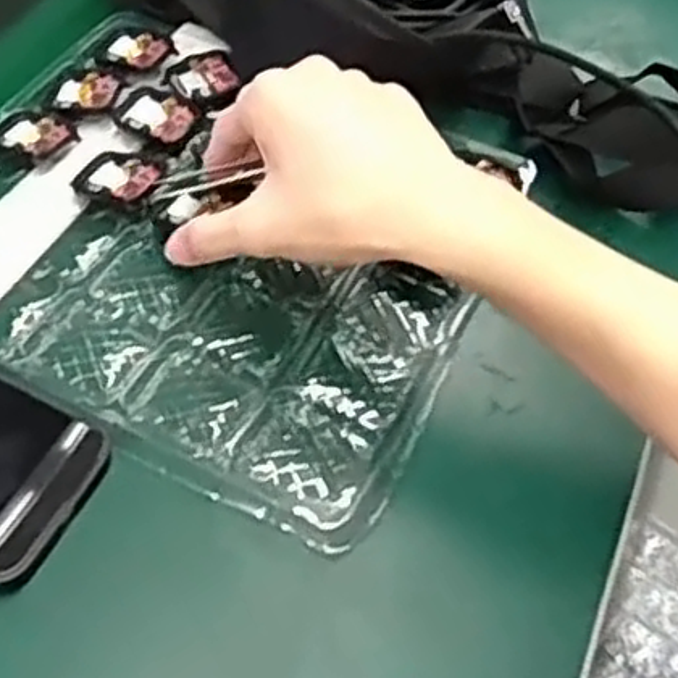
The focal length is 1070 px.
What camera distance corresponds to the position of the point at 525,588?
48.1 cm

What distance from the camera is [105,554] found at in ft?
1.395

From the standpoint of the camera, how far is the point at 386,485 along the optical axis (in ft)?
1.530

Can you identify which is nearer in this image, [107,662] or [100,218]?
[107,662]

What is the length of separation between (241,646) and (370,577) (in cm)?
6.4

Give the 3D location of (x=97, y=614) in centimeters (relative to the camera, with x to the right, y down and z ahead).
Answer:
(-9.0, 10.1, 40.9)

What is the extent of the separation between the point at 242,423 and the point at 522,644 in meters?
0.145

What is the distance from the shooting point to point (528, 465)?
507mm

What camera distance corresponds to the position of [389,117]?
0.478 metres

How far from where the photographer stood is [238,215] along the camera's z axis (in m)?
0.471

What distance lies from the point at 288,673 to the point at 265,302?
0.178m

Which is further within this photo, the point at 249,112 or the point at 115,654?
the point at 249,112

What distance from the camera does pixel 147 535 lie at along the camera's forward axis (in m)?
0.434

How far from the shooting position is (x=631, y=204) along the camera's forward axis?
599 mm

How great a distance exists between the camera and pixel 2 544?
1.368ft

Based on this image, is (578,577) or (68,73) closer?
(578,577)

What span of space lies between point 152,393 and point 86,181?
0.449 ft

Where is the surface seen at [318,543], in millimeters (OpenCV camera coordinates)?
(-9, 81, 448)

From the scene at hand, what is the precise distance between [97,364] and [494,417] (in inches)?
7.28

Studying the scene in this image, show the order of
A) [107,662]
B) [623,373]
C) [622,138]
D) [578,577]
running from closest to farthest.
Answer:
[107,662] → [623,373] → [578,577] → [622,138]

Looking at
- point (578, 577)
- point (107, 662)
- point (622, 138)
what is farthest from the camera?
point (622, 138)

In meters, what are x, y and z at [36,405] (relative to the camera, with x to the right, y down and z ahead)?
(-0.130, 0.028, 0.456)

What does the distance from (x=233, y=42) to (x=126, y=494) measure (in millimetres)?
321
